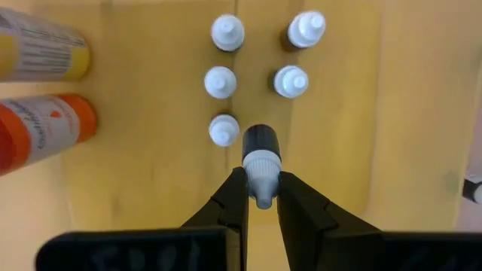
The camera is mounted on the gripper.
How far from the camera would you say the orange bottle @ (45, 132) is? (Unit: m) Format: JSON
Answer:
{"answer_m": 0.121}
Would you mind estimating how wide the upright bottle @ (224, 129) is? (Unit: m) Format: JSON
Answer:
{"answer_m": 0.017}
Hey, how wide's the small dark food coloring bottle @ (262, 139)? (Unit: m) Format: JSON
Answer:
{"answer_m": 0.016}
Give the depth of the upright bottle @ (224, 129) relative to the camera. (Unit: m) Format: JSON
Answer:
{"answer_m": 0.131}
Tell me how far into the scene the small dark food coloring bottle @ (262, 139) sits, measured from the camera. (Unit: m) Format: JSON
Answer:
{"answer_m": 0.116}
